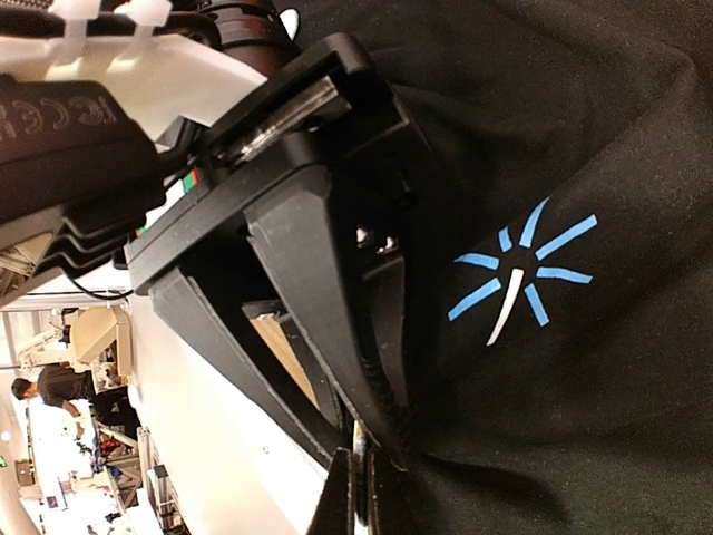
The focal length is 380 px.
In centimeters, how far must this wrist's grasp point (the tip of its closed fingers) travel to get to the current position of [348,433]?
1.7

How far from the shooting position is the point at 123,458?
2657 millimetres

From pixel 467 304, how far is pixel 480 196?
0.153 ft

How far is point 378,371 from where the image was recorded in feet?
0.29

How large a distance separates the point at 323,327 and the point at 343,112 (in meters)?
0.05

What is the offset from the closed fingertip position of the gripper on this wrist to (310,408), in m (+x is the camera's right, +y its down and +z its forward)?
(-0.016, -0.014, 0.009)

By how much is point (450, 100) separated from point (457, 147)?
23 mm

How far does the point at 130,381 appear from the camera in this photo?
772 mm

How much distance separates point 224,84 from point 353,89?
0.097 ft

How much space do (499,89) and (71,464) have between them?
3.86 metres

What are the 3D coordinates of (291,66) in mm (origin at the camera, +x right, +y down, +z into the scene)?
(-16, -46, 78)

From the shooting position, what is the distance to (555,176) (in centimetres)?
13.3

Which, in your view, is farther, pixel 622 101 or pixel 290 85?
pixel 622 101

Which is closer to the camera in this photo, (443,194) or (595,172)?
(595,172)

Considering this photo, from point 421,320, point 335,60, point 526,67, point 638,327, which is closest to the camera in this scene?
point 335,60

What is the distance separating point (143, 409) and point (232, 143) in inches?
33.23

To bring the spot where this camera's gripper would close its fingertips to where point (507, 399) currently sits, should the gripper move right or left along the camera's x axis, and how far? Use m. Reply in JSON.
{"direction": "right", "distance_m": 0.060}

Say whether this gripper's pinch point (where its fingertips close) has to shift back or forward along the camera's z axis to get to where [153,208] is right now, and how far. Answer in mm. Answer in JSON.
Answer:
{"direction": "back", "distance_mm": 38}

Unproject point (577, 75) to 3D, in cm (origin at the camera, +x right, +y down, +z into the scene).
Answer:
(8.6, -7.6, 12.1)

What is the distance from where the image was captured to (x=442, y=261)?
168mm

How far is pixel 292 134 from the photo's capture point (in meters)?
0.08

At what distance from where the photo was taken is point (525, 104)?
0.454 feet

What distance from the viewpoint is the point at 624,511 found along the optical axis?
10.3 cm

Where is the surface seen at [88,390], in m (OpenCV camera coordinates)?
(-2.493, 1.145, 2.694)

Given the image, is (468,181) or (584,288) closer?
(584,288)

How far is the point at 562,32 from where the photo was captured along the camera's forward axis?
122 mm

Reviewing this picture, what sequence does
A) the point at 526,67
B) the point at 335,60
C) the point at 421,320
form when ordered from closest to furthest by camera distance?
the point at 335,60 → the point at 526,67 → the point at 421,320
